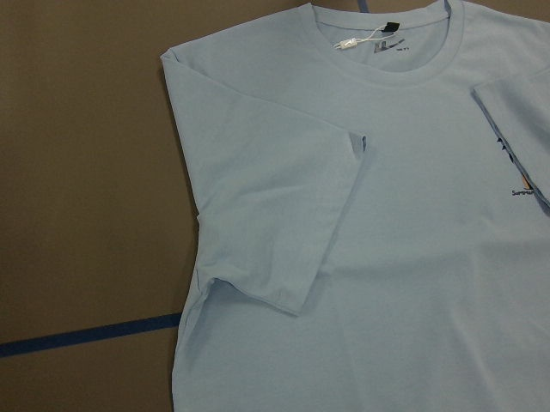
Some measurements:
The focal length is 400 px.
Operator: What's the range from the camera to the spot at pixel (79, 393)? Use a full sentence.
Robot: The depth of the spot at pixel (79, 393) is 29.3 centimeters.
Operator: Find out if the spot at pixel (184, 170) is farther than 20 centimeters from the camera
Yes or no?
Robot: Yes.
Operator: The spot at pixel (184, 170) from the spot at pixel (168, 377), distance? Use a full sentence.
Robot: The spot at pixel (168, 377) lies at a distance from the spot at pixel (184, 170) of about 17.2 centimeters.
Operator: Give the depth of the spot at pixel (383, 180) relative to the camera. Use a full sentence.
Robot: The z-distance from the camera to the spot at pixel (383, 180) is 37.9 centimeters.
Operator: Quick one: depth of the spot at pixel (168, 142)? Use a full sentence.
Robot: The spot at pixel (168, 142) is at a depth of 36.7 centimeters.
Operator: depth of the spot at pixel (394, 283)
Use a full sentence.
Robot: In this image, the depth of the spot at pixel (394, 283) is roughly 34.6 centimeters.
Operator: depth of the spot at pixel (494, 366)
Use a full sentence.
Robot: In this image, the depth of the spot at pixel (494, 366) is roughly 33.1 centimeters.
